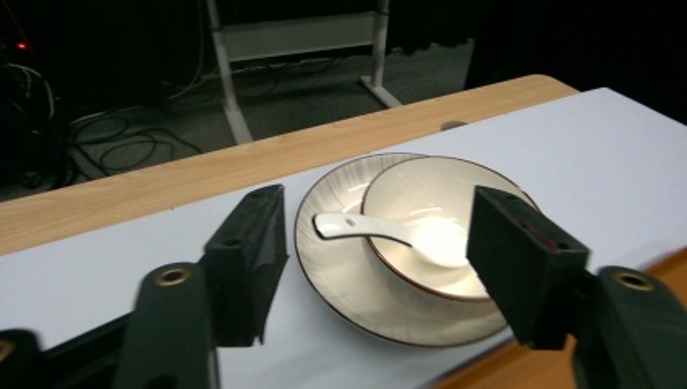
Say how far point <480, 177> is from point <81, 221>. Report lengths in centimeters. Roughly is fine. about 35 cm
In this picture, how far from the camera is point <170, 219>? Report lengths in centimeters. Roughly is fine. about 30 cm
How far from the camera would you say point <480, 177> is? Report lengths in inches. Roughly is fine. about 10 in
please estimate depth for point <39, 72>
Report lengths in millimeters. about 1360 mm
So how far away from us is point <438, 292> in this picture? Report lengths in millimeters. about 181 mm
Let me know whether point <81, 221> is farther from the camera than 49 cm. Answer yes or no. no
